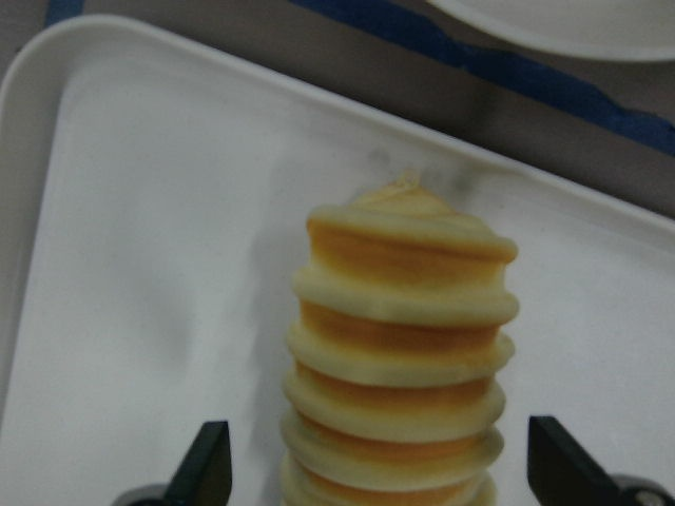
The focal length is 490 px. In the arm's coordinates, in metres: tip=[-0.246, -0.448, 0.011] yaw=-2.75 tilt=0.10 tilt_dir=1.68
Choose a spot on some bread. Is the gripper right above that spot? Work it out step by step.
Bread: pixel (401, 359)
Spot straight below the gripper: (375, 429)
Gap right in the image ≈ 0.005 m
Gap up in the image ≈ 0.040 m
Image right, in the arm's axes = (cos(yaw), sin(yaw)) = (cos(-2.75), sin(-2.75)) = (-0.924, -0.382)
Image up, in the arm's axes = (-sin(yaw), cos(yaw)) = (0.382, -0.924)
Move = gap right × image right + gap up × image up = 0.005 × (-0.924, -0.382) + 0.040 × (0.382, -0.924) = (0.011, -0.039) m
New position = tip + move = (-0.246, -0.448) + (0.011, -0.039) = (-0.235, -0.487) m
Distance to move = √(0.011² + (-0.039)²) = 0.041 m
Lined up (within 0.02 m)? 0.041 ≥ 0.02, so no
